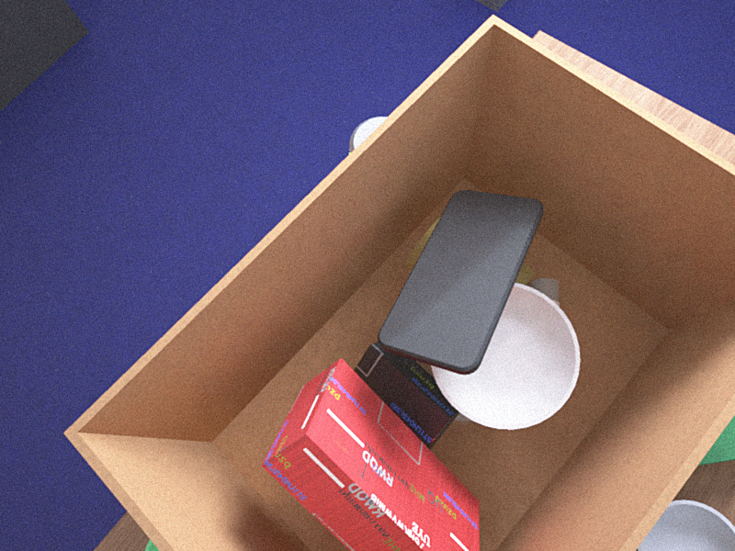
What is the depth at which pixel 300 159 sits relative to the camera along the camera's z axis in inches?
57.52

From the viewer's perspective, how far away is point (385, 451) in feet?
1.23

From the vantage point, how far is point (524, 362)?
0.42 meters

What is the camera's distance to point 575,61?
24.23 inches

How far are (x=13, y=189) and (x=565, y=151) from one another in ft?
5.19

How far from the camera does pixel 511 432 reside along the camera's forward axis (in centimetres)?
48.9

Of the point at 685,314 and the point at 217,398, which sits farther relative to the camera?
the point at 685,314

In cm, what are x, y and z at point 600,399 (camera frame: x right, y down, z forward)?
(21.4, 11.3, 49.2)

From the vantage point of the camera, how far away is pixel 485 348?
13.45 inches

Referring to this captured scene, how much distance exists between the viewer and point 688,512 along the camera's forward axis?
45.0cm

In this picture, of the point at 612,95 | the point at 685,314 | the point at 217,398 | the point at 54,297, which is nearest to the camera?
the point at 612,95

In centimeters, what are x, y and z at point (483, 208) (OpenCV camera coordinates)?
(8.9, -5.2, 41.2)

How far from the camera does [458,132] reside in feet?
1.52

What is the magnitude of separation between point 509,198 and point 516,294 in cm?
7.4

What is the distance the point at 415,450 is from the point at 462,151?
275 millimetres

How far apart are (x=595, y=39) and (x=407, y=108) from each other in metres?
1.43

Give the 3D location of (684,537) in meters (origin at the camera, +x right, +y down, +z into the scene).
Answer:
(0.266, 0.221, 0.451)

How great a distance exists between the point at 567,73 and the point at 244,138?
126.0 centimetres

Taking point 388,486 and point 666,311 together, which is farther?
point 666,311

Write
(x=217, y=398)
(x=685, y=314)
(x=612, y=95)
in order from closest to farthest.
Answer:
(x=612, y=95) < (x=217, y=398) < (x=685, y=314)

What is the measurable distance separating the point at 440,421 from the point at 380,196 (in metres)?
0.18

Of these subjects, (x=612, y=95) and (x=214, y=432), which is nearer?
(x=612, y=95)

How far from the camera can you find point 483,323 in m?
0.35
